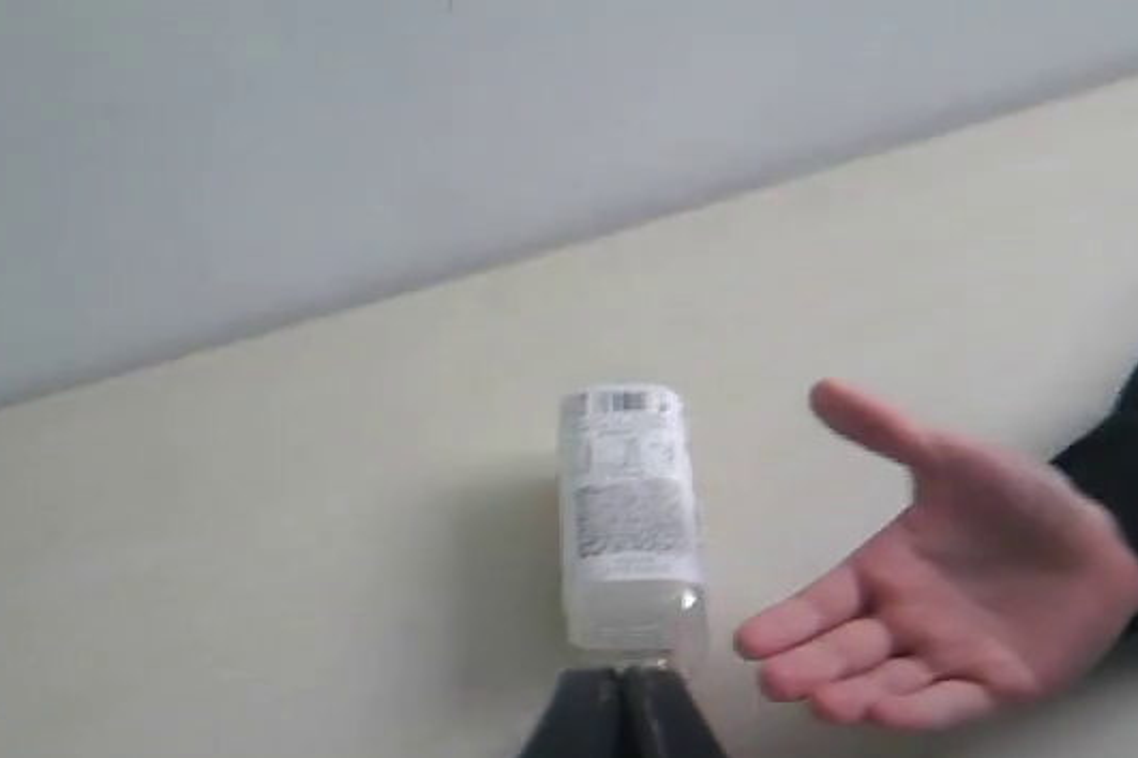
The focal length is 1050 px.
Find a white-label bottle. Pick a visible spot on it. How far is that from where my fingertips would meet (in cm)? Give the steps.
Where the fingertips would meet: pixel (634, 746), depth ≈ 12.0 cm
White-label bottle: pixel (631, 514), depth ≈ 44.8 cm
Ahead = object depth − fingertip depth = 44.8 − 12.0 = 32.8 cm
Right of the fingertips ≈ 0.3 cm
Down from the fingertips ≈ -1.1 cm
Distance = √(ahead² + right² + down²) = √(32.8² + 0.3² + (-1.1)²) = 32.8 cm
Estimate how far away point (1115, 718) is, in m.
0.47
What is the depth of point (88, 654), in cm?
46.6
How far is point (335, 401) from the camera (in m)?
0.57
